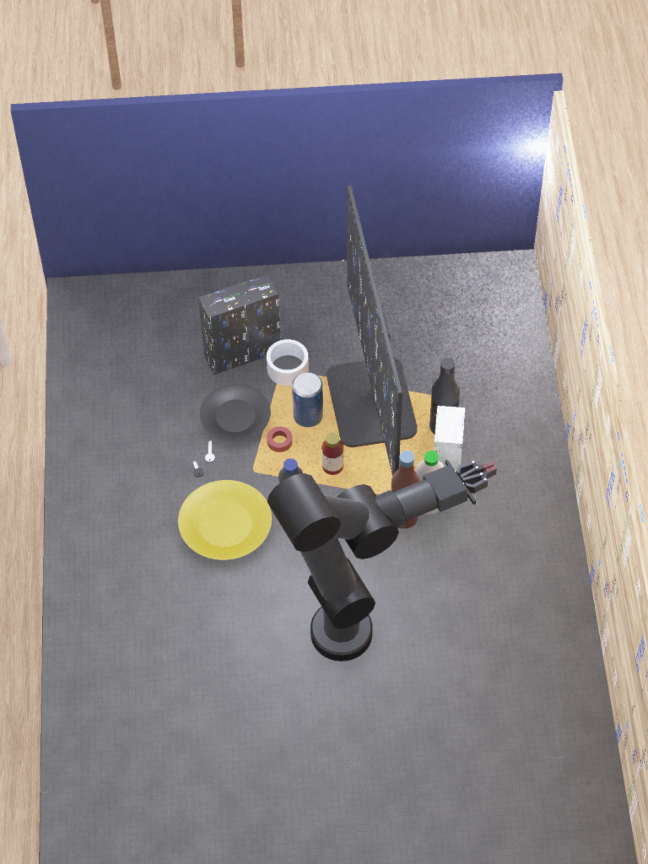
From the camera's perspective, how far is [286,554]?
405.5 centimetres

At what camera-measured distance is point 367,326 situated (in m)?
4.096

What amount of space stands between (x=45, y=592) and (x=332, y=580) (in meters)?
0.684

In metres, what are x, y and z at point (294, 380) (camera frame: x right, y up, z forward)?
(-0.064, 0.111, 4.157)

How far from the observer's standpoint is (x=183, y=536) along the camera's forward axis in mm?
4056

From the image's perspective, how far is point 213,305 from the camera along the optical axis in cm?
415.9

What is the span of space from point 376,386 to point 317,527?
2.332 feet

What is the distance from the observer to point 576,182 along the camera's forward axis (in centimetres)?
395.2

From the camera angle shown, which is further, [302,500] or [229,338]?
[229,338]

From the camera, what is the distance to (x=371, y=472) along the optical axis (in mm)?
4166

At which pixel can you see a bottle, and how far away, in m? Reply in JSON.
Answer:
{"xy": [332, 454], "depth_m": 4.100}

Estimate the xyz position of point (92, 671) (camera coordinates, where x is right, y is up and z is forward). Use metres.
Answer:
(-0.466, -0.482, 3.906)

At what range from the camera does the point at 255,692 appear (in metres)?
3.877

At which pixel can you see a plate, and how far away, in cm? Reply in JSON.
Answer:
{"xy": [224, 520], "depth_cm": 409.9}

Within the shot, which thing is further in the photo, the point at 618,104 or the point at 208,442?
the point at 618,104

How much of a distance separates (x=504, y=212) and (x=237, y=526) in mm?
982

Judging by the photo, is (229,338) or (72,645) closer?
(72,645)

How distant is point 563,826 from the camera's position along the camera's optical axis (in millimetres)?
3712

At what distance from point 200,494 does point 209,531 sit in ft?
0.282
